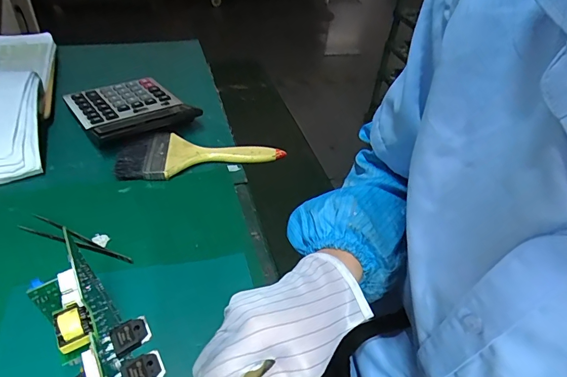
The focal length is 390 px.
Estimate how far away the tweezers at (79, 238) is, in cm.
39.9
